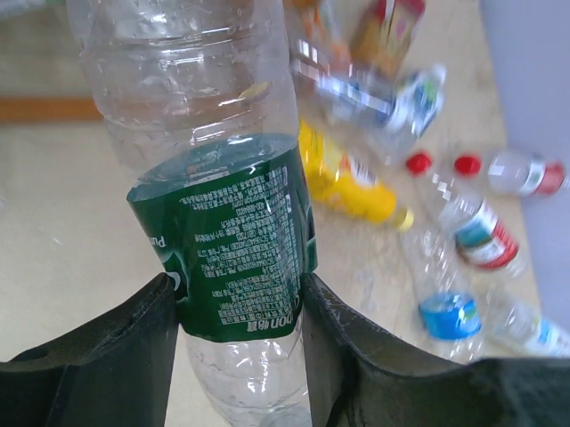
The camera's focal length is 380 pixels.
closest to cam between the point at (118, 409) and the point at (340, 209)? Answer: the point at (118, 409)
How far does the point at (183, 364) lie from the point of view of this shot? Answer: 370 mm
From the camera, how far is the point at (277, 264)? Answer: 121 mm
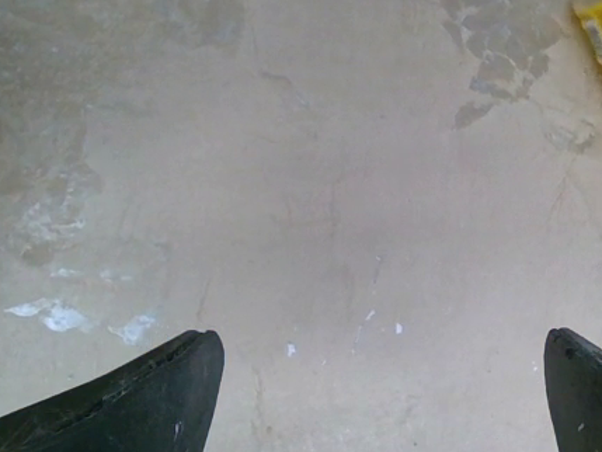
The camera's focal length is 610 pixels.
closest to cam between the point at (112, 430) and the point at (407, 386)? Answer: the point at (112, 430)
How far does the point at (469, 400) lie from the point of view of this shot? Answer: 402 mm
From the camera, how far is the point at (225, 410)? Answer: 364 mm
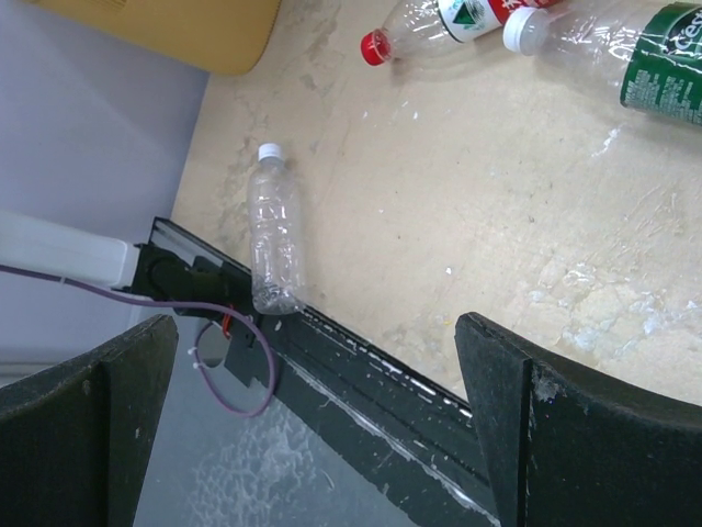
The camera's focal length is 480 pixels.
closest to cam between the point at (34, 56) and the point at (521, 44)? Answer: the point at (521, 44)
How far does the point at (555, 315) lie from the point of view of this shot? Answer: 365 mm
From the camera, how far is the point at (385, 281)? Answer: 481 mm
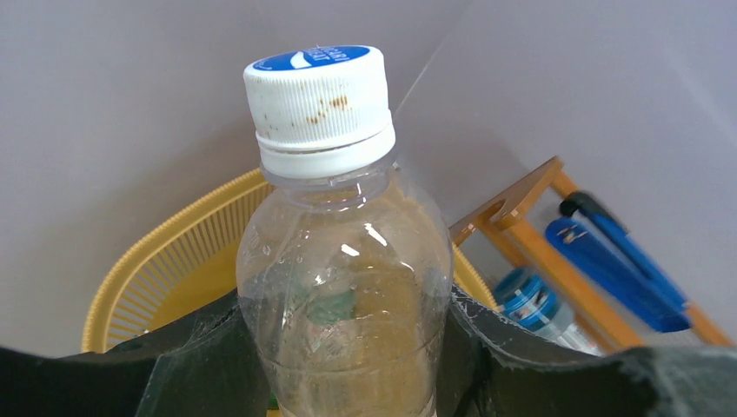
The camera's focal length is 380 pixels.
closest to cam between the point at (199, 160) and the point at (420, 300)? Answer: the point at (420, 300)
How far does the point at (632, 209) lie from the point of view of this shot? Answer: 421 mm
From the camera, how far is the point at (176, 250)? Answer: 274 mm
